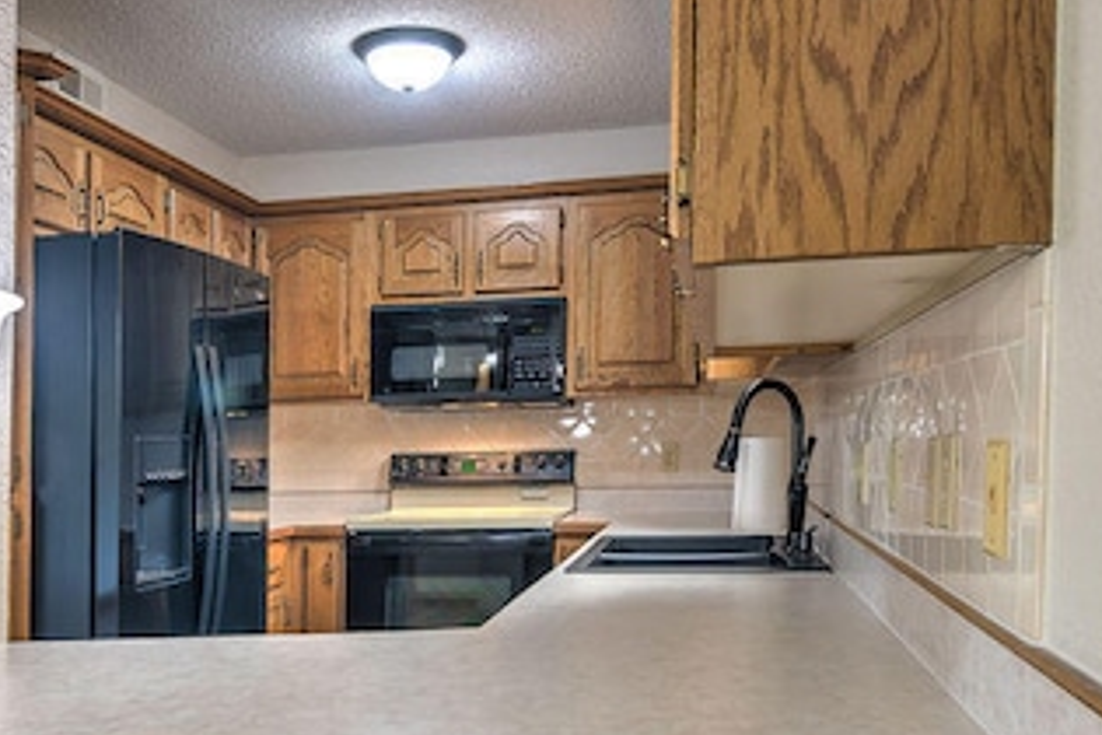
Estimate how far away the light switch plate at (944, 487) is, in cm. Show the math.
Edges: (946, 433), (944, 530)
Actual span ≈ 12.4 cm
Span in the image = sqrt((946 - 944)^2 + (530 - 433)^2) = 97 px
Focal length ≈ 980 px
Depth = focal length * actual span / span in the image = 980 * 12.4 / 97 = 125.3 cm
